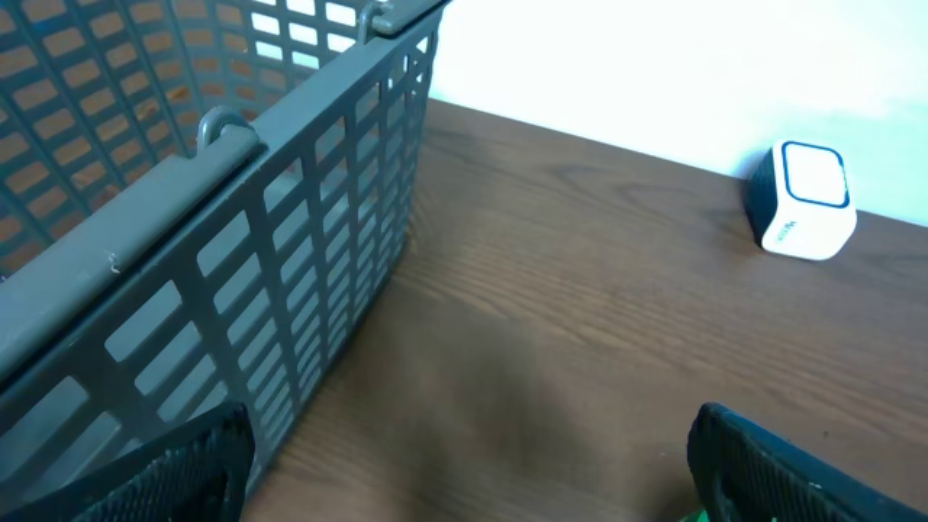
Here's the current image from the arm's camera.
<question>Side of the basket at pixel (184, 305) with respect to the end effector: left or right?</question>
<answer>Left.</answer>
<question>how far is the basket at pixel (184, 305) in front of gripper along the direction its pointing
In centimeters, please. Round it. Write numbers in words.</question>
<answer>Six centimetres.</answer>
